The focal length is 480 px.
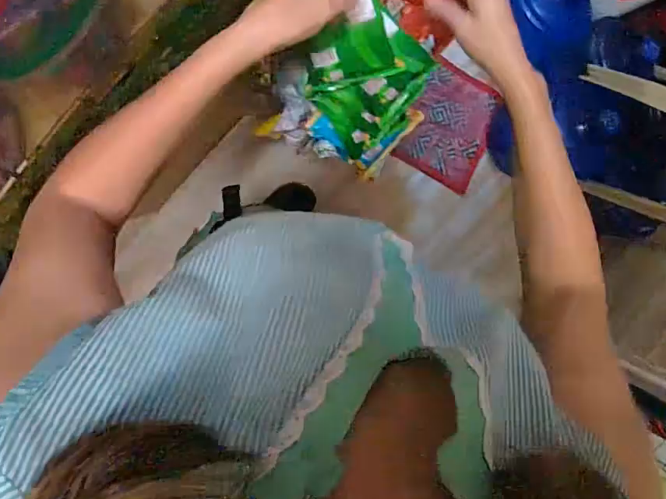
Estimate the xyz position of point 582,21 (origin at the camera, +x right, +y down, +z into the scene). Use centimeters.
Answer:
(66.2, -56.7, 101.6)

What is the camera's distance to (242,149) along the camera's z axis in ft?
4.122

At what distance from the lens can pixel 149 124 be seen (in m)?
0.327

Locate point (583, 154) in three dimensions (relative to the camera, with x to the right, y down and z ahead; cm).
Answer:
(60.3, -20.9, 101.7)

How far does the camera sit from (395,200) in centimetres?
134.7

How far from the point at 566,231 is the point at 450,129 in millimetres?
1072

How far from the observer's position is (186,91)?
0.331m

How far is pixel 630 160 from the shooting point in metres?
0.906

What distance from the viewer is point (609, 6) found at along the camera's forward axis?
0.992 metres

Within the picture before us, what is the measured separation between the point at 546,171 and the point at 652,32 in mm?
989

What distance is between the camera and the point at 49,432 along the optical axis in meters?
0.152

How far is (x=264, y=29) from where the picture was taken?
34.1cm

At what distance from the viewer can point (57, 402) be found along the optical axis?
162mm

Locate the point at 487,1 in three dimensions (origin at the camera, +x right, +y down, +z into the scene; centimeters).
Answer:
(14.5, -22.1, 37.6)
